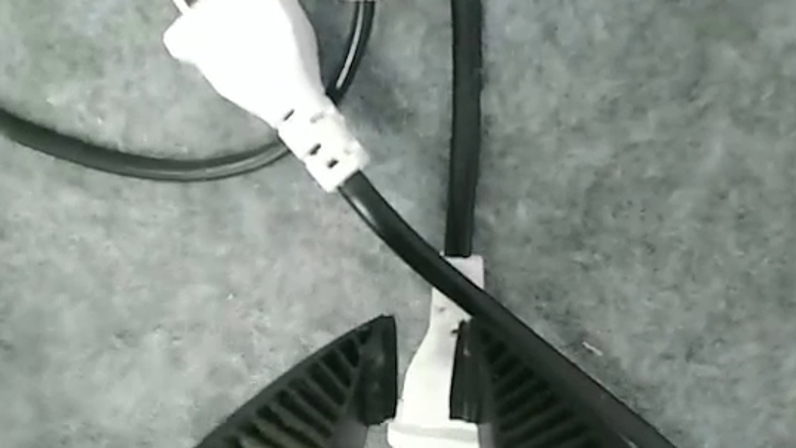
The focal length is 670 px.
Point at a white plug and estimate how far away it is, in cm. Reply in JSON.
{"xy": [247, 34], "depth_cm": 10.9}
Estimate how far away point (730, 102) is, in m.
0.123
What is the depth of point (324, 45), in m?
0.124
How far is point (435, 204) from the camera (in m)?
0.131
